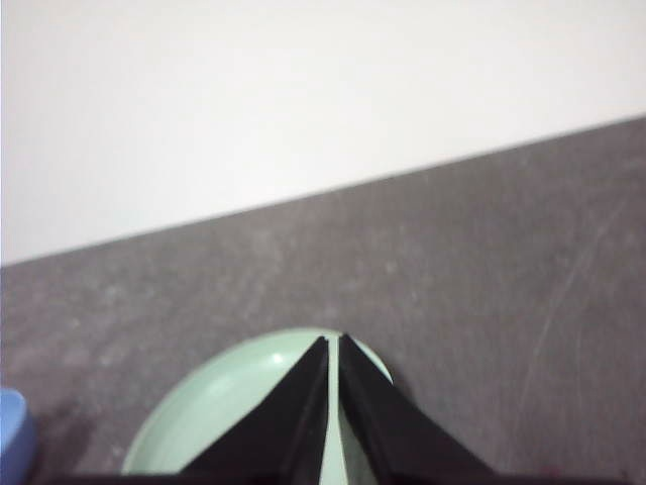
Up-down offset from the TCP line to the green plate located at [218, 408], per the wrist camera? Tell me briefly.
Approximately 19.5 cm down.
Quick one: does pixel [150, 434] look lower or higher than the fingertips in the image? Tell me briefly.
In the image, pixel [150, 434] appears lower than the fingertips.
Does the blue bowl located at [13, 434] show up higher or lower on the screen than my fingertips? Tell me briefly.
The blue bowl located at [13, 434] is lower in the photo.
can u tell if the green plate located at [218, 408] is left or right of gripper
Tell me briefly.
Left, judging by the image.
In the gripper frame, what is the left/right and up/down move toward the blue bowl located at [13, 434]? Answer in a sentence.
To center the blue bowl located at [13, 434] on the tool axis, the gripper moves 23.9 cm left and 18.6 cm down.
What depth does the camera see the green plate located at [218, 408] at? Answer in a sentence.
The camera is 37.9 cm from the green plate located at [218, 408].
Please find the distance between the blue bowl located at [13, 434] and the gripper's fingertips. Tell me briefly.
About 34.3 cm straight-line.
